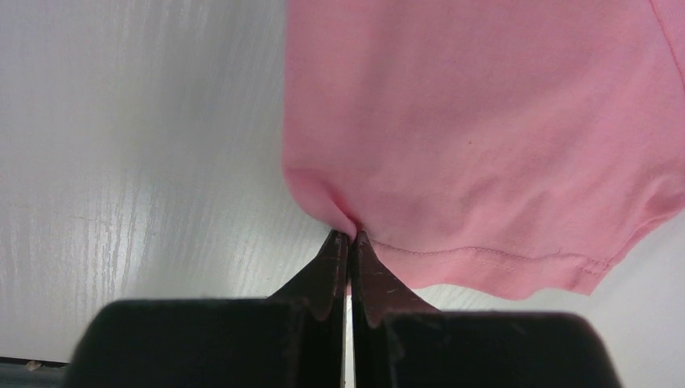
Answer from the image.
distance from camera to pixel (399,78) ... 114 millimeters.
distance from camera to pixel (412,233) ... 150 millimeters.
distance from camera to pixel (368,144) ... 125 millimeters.
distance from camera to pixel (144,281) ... 152 millimeters.
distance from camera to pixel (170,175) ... 125 millimeters.
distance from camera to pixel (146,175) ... 125 millimeters.
